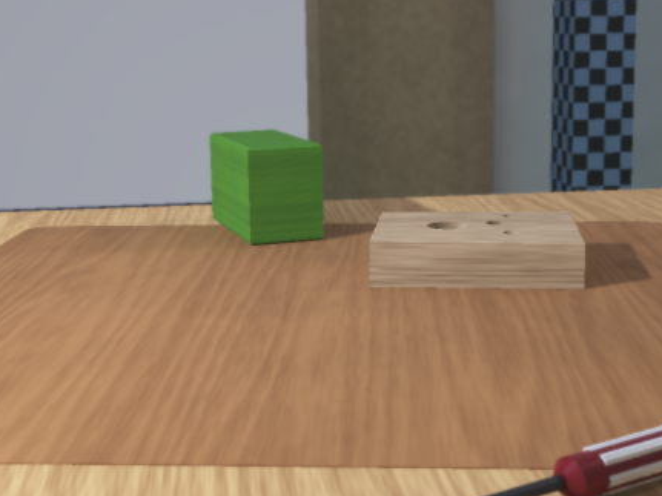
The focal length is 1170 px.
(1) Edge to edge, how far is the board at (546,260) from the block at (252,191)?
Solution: 42 mm
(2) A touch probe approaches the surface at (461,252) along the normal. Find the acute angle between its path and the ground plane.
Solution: 0°
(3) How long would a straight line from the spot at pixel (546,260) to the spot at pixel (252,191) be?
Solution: 161 mm
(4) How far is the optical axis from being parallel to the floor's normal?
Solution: 78°
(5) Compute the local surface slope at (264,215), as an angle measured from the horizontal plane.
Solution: 90°
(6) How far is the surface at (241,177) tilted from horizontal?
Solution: 90°
